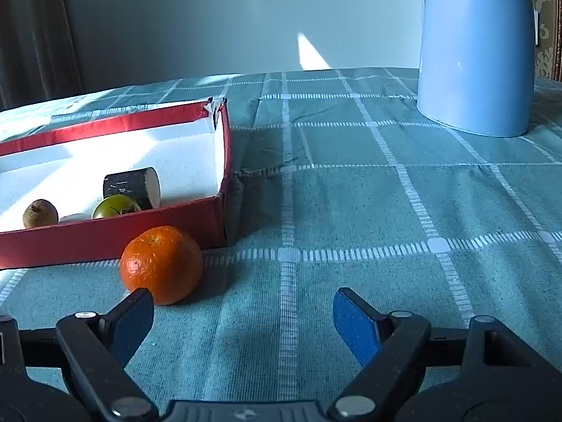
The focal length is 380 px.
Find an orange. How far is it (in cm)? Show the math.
Location: (161, 260)
Endpoints: (126, 246), (198, 282)
Size in pixels = √((198 − 126)² + (282 − 246)²) = 80 px
Physical size ≈ 4.3 cm
Depth = focal length × physical size / size in pixels = 380 × 4.3 / 80 = 20.4 cm
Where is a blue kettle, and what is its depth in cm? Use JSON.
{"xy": [476, 80], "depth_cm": 33.6}
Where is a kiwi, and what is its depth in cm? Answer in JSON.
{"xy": [39, 214], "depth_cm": 25.2}
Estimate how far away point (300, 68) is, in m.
1.075
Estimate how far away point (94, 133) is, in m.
0.382
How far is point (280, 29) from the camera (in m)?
1.037
